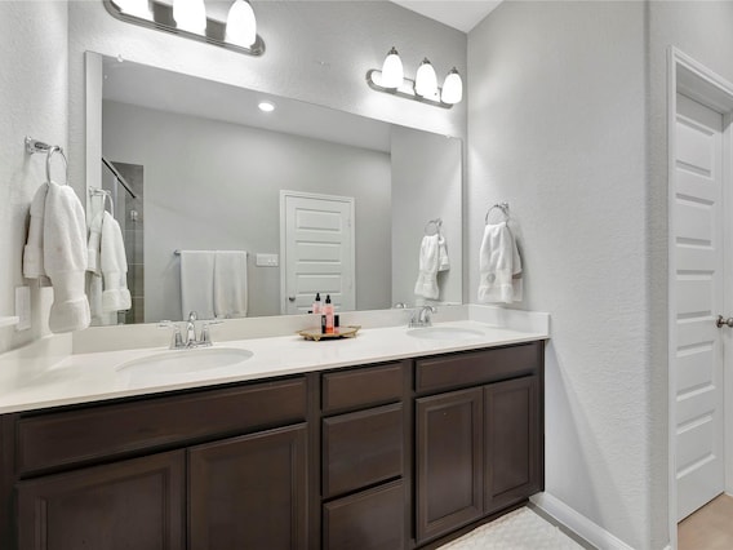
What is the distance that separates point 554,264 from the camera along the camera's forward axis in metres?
1.76

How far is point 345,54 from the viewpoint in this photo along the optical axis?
1947 mm

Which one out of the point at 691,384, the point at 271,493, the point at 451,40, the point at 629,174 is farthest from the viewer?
the point at 451,40

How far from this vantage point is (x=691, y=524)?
1677 mm

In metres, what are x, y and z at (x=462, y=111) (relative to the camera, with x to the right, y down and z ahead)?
(0.64, -1.07, 2.33)

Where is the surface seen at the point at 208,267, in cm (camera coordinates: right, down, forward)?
(-73, -3, 166)

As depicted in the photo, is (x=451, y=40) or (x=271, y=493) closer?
(x=271, y=493)

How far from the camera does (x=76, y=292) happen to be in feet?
3.61

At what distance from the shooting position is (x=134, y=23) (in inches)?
59.7

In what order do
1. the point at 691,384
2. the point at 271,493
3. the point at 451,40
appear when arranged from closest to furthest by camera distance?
the point at 271,493
the point at 691,384
the point at 451,40

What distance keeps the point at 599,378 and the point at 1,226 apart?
2.20 meters

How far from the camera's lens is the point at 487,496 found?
164 centimetres

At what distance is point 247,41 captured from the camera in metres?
1.63

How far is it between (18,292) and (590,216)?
2.14 m

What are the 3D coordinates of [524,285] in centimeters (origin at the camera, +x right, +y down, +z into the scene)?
(86, 6, 192)

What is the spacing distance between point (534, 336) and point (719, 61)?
157cm

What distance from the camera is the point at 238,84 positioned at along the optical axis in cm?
170

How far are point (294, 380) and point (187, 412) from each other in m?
0.33

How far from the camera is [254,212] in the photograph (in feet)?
5.75

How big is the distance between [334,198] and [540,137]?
1.12 m

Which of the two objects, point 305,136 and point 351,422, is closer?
point 351,422

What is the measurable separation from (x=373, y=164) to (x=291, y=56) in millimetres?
680
